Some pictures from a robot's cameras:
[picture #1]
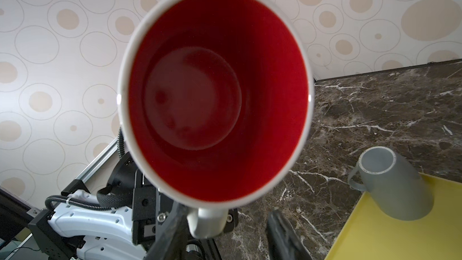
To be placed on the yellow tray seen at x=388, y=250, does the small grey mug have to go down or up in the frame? Down.
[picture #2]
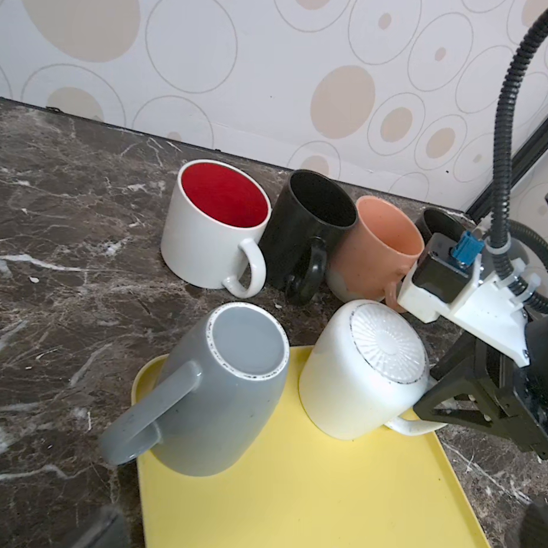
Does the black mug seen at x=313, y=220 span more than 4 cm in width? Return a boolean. True
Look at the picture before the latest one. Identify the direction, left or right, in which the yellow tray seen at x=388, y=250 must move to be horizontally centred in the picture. Left.
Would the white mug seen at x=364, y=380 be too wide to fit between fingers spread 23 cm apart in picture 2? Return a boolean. False
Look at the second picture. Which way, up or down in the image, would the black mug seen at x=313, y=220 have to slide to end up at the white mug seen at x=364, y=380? Down.
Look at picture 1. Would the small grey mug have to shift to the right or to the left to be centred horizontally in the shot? Left.
